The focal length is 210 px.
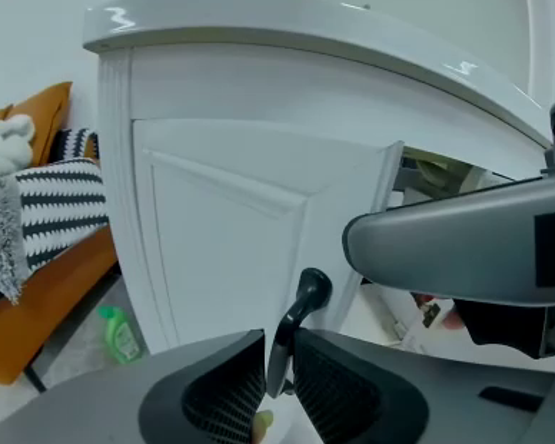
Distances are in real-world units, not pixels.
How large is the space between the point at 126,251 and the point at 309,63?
36.5 centimetres

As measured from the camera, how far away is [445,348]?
0.342m

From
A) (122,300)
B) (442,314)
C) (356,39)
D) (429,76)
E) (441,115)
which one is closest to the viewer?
(356,39)

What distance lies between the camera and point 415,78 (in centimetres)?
22.6

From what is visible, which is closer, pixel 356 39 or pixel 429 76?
pixel 356 39

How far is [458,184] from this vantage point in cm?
41.6

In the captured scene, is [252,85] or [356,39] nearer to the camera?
[356,39]

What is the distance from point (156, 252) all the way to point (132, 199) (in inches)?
3.39

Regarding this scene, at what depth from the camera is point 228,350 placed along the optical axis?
3.14 inches

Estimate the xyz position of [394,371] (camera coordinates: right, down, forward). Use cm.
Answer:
(3.9, 5.0, 5.8)

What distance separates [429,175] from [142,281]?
0.678 m

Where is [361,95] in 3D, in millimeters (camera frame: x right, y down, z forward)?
(103, -157, 236)

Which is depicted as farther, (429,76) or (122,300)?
(122,300)

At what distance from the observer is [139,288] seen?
32.5 cm

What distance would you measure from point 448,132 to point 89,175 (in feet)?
2.858

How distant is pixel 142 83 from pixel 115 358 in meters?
0.755

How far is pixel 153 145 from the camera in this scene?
0.237 m

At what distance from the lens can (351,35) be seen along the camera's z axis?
0.580 ft

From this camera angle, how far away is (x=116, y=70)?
7.75 inches

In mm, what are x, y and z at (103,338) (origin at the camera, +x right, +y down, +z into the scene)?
(-594, 399, 568)

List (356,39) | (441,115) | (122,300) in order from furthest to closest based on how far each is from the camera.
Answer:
(122,300)
(441,115)
(356,39)

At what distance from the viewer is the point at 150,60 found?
0.655 feet

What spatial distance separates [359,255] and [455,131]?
33.6cm
